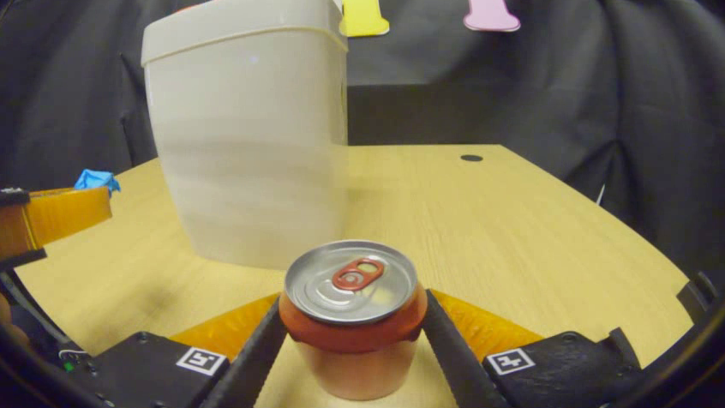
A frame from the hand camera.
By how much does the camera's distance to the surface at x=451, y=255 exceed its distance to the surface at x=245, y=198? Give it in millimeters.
48 millimeters
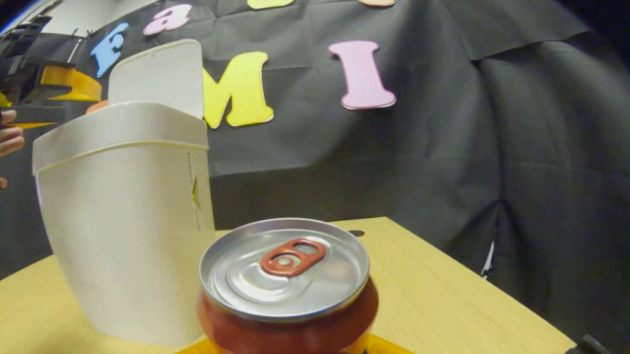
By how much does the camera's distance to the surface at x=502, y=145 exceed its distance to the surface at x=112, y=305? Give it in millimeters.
486 millimeters
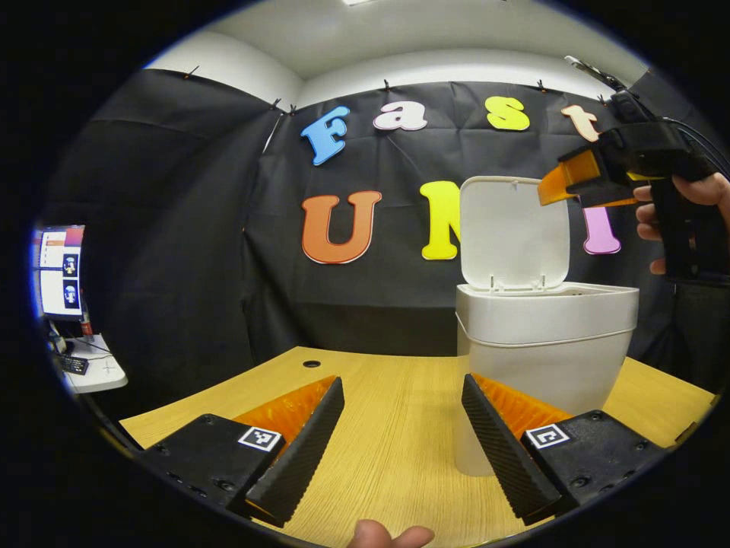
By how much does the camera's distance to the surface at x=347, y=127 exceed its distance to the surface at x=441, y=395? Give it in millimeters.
423 millimeters
